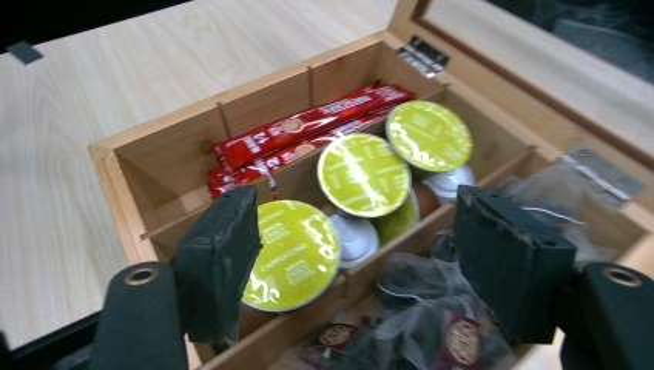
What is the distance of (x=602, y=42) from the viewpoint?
1517 mm

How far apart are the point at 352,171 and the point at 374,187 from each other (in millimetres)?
15

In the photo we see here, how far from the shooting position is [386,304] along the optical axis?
186mm

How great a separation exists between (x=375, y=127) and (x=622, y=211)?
0.453 feet

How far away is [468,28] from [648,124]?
0.697 feet

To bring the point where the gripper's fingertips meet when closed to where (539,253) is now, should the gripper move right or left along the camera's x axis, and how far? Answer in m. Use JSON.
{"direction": "right", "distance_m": 0.029}

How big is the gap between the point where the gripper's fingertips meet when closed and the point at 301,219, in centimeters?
5.2

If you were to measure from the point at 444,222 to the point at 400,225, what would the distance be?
25mm

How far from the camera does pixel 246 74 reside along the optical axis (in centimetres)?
35.5

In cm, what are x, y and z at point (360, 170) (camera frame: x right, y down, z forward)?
(1.9, -0.8, 18.9)

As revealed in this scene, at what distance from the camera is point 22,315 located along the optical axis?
8.32 inches

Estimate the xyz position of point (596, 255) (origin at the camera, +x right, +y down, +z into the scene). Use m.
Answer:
(0.141, 0.037, 0.173)

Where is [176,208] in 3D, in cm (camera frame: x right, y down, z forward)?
(-11.1, 1.8, 24.8)

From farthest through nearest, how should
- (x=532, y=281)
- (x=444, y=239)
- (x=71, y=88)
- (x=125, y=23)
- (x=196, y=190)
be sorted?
(x=125, y=23), (x=71, y=88), (x=196, y=190), (x=444, y=239), (x=532, y=281)

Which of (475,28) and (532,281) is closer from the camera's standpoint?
(532,281)

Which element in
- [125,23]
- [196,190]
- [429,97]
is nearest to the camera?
[429,97]

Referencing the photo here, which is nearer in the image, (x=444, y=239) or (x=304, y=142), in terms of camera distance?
(x=444, y=239)

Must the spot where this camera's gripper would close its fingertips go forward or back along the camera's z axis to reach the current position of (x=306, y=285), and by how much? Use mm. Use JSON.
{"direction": "forward", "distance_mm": 28}

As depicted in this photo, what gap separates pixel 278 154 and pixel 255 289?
0.338 feet

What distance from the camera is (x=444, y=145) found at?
20.1cm

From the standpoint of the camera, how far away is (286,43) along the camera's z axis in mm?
390

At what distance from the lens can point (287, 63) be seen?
0.366 metres

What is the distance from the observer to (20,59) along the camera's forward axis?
0.369 metres

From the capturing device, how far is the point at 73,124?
31.3cm

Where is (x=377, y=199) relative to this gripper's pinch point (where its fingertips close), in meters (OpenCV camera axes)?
(0.019, 0.002, 0.071)

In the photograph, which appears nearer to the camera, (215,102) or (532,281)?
(532,281)

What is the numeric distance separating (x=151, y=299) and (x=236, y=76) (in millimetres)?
332
